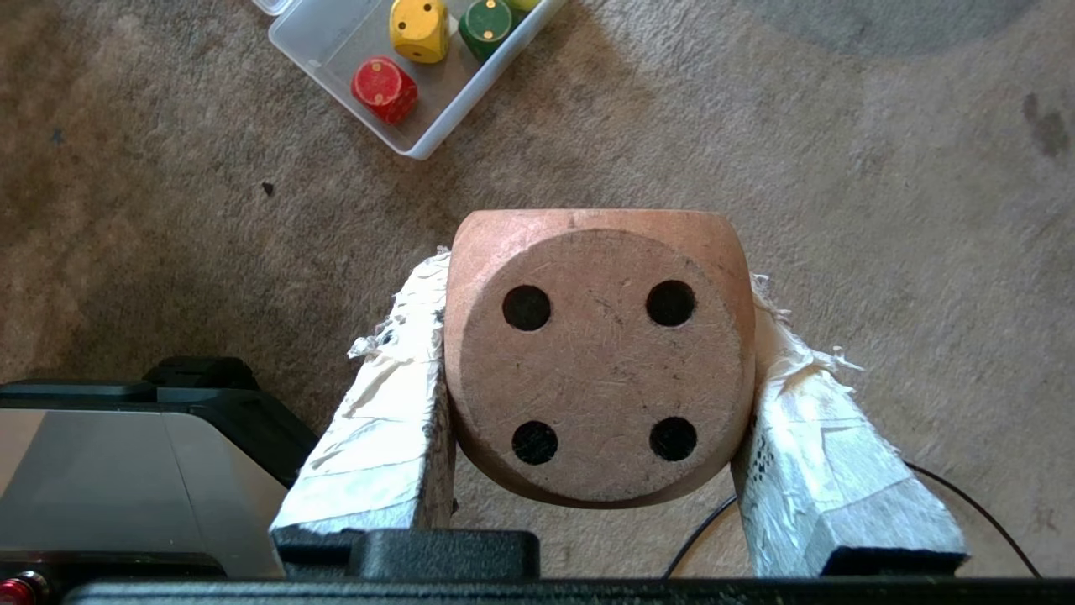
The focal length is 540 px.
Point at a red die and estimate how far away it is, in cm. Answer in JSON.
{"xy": [382, 85], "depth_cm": 51.6}
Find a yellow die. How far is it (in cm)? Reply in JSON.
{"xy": [423, 51], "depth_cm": 52.9}
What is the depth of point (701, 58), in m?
0.569
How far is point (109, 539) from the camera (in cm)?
33.5
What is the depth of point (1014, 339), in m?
0.591
